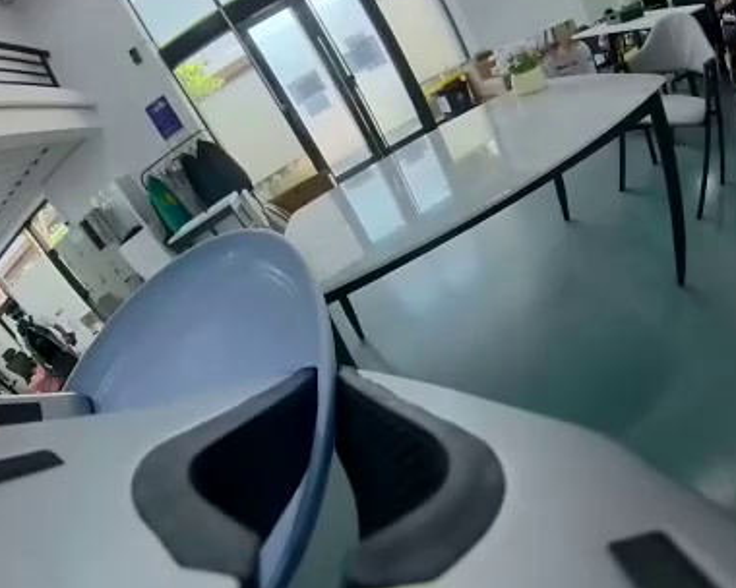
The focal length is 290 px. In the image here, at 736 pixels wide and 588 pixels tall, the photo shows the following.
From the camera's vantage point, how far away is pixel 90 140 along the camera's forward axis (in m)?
2.150

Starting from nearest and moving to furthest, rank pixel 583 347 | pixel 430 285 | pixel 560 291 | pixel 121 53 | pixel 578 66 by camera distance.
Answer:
pixel 583 347
pixel 560 291
pixel 430 285
pixel 121 53
pixel 578 66

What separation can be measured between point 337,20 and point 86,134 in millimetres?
3227

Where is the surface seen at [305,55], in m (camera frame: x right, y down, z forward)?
(-0.682, -2.752, 2.629)

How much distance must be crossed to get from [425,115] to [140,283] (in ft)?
13.413

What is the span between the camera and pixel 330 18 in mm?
2458

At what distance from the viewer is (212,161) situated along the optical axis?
250.1cm

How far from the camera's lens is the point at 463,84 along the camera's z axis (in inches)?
115.16

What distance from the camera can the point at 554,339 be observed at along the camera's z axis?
97.8 centimetres

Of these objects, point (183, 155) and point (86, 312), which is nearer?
point (183, 155)

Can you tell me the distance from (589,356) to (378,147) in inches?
128.72

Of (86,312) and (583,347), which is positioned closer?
(583,347)

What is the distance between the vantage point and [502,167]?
54.7 cm

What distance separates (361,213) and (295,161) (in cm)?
299.7

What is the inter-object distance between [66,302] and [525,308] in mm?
5411

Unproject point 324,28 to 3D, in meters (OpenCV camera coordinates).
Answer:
(-0.435, -3.061, 2.500)

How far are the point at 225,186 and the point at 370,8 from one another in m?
2.792

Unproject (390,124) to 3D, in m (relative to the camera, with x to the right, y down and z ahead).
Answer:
(0.324, -2.091, 3.273)

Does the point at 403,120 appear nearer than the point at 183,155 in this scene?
No

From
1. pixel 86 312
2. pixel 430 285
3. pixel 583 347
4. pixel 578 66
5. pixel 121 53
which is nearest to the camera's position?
pixel 583 347

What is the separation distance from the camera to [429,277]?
5.093 ft

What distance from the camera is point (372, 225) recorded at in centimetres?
64.8

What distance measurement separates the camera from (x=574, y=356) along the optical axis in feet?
2.944
